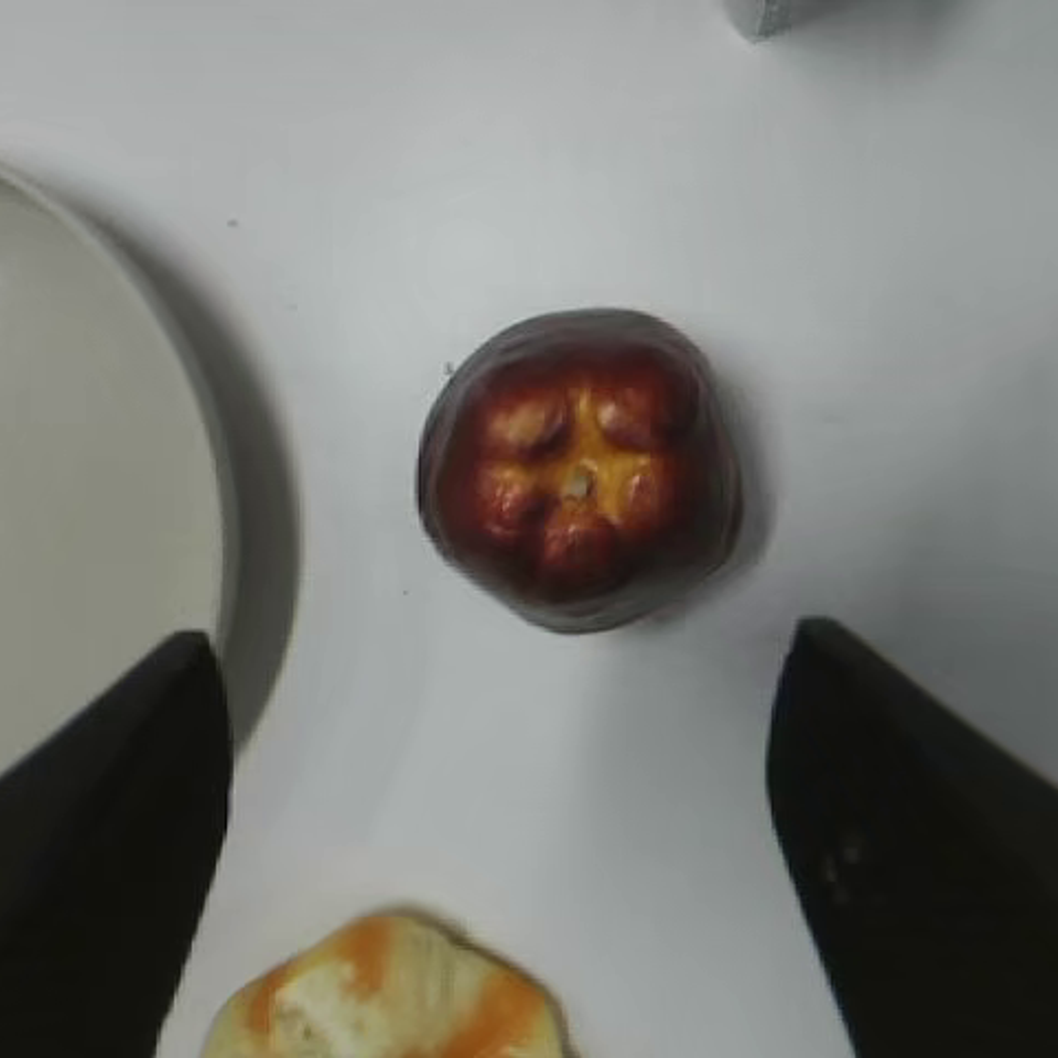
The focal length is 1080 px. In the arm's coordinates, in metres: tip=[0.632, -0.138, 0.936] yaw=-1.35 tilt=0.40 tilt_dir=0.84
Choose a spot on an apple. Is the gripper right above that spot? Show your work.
Apple: at (576, 468)
Spot straight below the gripper: (597, 585)
Error right in the picture ≈ -0.003 m
Error up in the picture ≈ 0.021 m
Picture right, in the arm's axes = (cos(yaw), sin(yaw)) = (cos(-1.35), sin(-1.35)) = (0.219, -0.976)
Picture up, in the arm's axes = (-sin(yaw), cos(yaw)) = (0.976, 0.219)
Move = error right × picture right + error up × picture up = -0.003 × (0.219, -0.976) + 0.021 × (0.976, 0.219) = (0.020, 0.008) m
Target = tip + move = (0.632, -0.138) + (0.020, 0.008) = (0.652, -0.130) m
Distance to move = √(0.020² + 0.008²) = 0.022 m
Lined up (within 0.02 m)? 0.022 ≥ 0.02, so no
